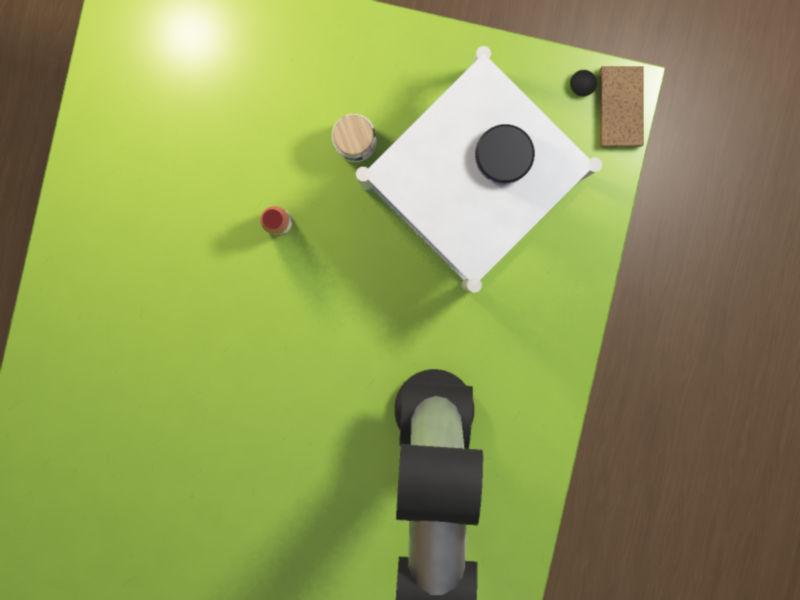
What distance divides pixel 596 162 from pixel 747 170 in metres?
1.076

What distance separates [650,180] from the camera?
11.037 ft

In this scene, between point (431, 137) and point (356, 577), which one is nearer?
point (431, 137)

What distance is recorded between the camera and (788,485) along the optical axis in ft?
11.059

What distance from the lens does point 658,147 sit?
336.3 centimetres

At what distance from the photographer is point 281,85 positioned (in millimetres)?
2610

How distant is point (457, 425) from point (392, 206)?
1.451ft

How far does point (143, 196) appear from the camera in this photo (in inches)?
102.83

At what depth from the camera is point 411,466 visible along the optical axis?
2.052 metres

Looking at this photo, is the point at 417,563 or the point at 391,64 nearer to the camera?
the point at 417,563

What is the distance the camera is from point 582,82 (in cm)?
256.7

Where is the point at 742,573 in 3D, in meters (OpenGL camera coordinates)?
(0.704, -0.562, -3.373)

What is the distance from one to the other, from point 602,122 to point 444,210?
353 millimetres

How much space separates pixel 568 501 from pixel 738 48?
992mm

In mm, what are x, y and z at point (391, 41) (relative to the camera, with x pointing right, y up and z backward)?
(-14, 411, -2609)

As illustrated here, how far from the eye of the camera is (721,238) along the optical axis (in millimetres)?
3365

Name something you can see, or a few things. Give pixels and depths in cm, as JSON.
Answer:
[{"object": "box", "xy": [621, 106], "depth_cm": 257.5}, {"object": "ball", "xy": [583, 83], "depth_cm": 256.7}]

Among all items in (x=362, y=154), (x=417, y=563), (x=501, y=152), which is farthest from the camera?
(x=362, y=154)
